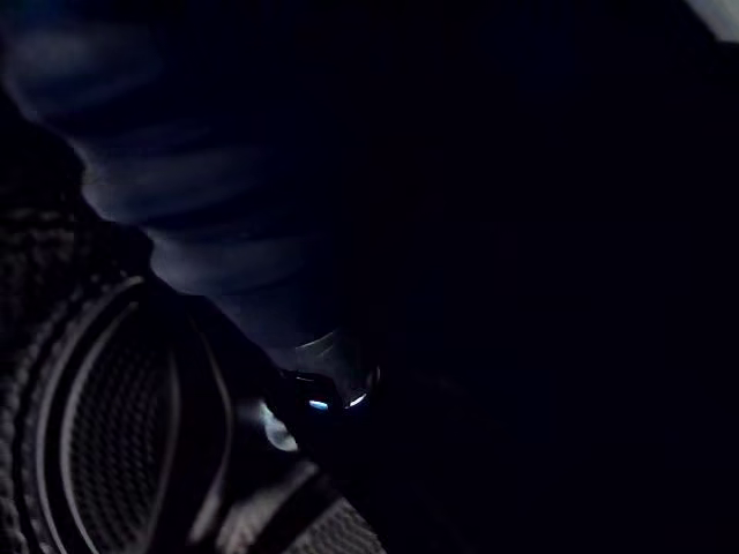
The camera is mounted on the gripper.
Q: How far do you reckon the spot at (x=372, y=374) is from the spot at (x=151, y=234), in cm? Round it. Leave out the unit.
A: 6
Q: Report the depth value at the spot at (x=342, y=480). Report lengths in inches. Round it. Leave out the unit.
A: 4
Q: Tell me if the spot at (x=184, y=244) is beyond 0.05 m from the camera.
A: Yes
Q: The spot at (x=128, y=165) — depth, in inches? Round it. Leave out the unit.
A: 2
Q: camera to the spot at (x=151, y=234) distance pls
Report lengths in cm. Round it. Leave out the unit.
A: 6
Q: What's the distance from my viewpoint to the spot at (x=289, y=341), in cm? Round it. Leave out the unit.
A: 8
